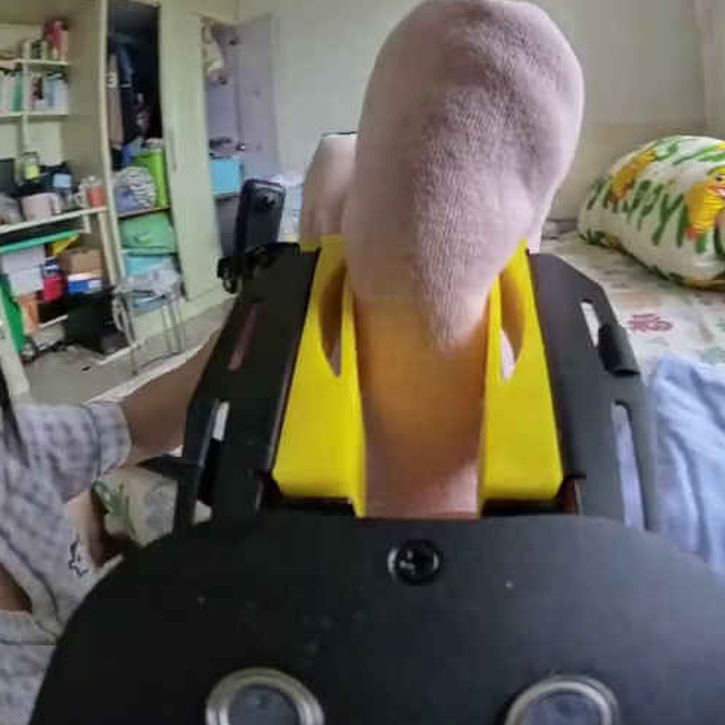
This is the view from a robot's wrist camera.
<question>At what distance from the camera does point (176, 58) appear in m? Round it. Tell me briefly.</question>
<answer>2.4 meters.</answer>
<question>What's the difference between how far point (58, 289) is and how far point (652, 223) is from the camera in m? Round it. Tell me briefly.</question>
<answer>By about 1.4 meters.</answer>
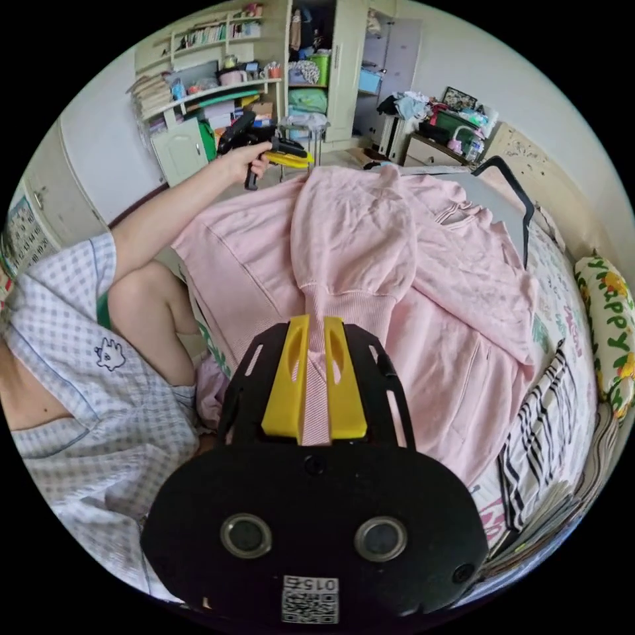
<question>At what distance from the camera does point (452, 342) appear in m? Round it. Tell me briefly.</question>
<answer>0.2 meters.</answer>
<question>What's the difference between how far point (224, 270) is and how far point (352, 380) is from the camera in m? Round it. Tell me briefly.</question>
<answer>By about 0.2 meters.</answer>
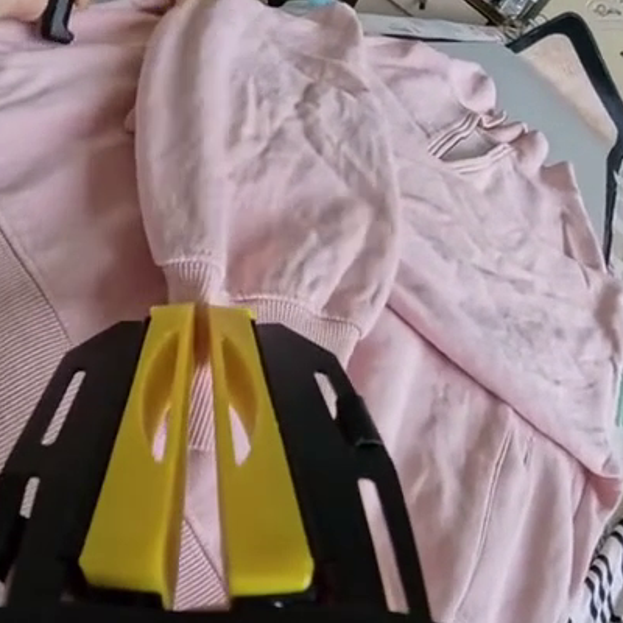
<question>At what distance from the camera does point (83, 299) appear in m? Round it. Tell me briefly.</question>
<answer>0.2 meters.</answer>
